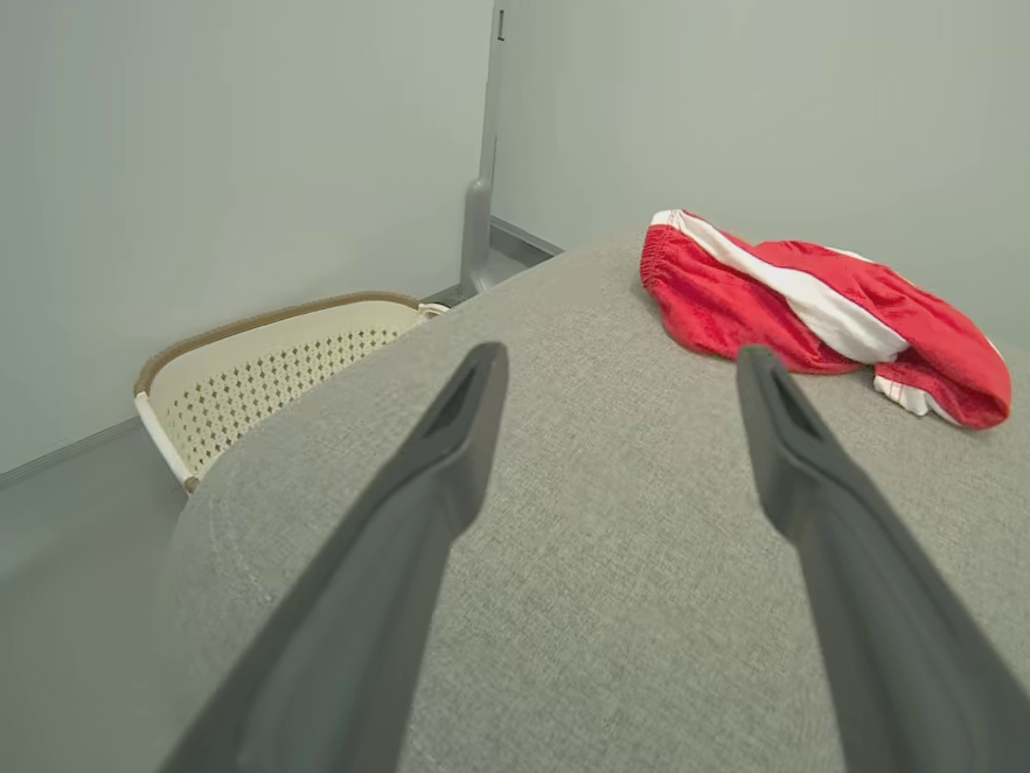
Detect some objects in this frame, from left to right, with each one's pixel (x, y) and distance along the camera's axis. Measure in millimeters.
- beige plastic laundry basket: [195, 398], 591 mm
- red and white cloth: [821, 310], 338 mm

